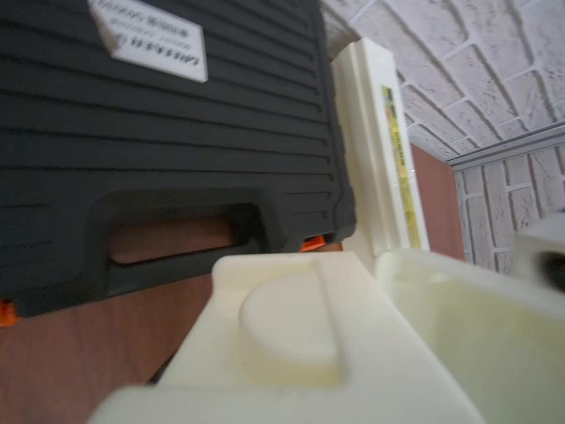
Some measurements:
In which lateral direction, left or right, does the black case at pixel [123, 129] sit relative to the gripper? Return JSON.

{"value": "left"}

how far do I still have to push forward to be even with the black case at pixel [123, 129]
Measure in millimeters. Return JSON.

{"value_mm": 83}

